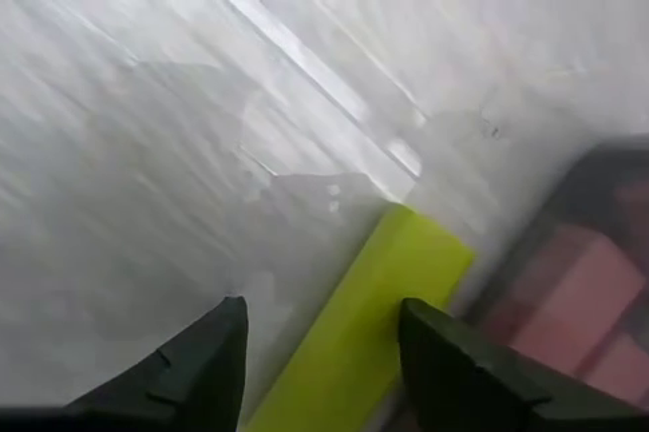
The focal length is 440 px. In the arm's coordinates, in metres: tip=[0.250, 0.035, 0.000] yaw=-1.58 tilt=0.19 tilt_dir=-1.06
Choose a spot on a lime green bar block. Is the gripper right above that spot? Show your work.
Lime green bar block: pixel (339, 375)
Where the gripper would land: (330, 315)
Offset right in the image ~ 0.001 m
Offset up in the image ~ -0.015 m
Image right, in the arm's axes = (cos(yaw), sin(yaw)) = (cos(-1.58), sin(-1.58)) = (-0.009, -1.000)
Image up, in the arm's axes = (-sin(yaw), cos(yaw)) = (1.000, -0.009)
Move = offset right * image right + offset up * image up = 0.001 * (-0.009, -1.000) + (-0.015) * (1.000, -0.009) = (-0.015, -0.001) m
Goal = tip + move = (0.250, 0.035) + (-0.015, -0.001) = (0.235, 0.034) m
Distance to move = sqrt((-0.015)**2 + (-0.001)**2) = 0.015 m
Lined up (within 0.02 m)? 0.015 < 0.02, so yes
